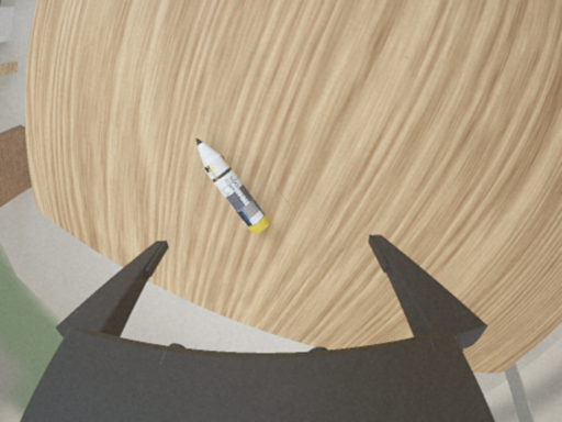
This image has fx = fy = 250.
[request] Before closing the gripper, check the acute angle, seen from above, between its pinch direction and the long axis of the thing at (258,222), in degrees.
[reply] 59°
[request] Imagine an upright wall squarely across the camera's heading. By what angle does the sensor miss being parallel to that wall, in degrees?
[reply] 59°
